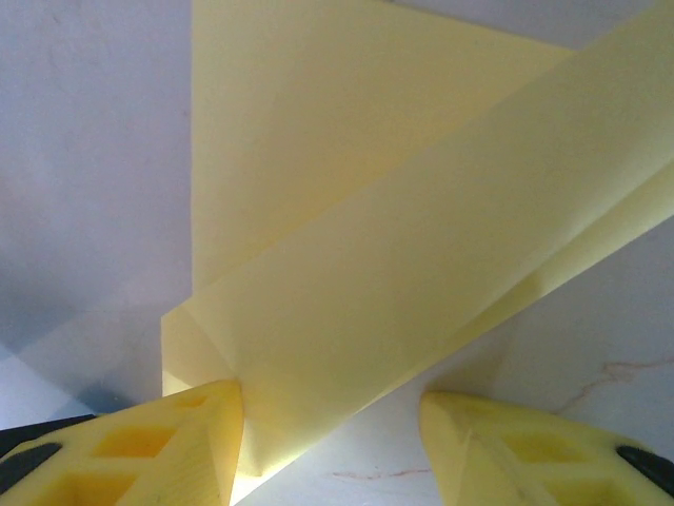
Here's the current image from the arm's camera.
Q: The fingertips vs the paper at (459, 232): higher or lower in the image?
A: lower
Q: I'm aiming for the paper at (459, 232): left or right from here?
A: right
